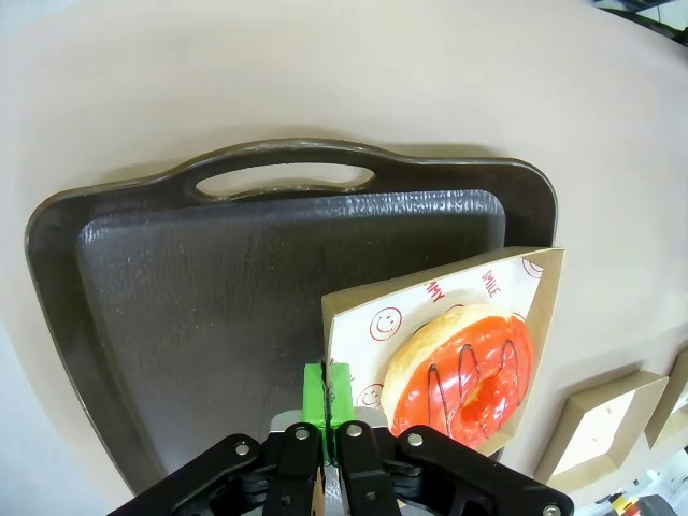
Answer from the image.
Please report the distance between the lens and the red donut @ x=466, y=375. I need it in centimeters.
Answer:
16.9 cm
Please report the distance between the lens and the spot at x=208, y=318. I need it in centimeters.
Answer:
21.6 cm
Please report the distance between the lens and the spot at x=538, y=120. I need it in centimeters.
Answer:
20.4 cm
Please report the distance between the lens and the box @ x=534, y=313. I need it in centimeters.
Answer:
20.0 cm
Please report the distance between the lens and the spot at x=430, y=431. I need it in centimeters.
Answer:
9.7 cm
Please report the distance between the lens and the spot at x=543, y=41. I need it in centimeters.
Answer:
18.6 cm
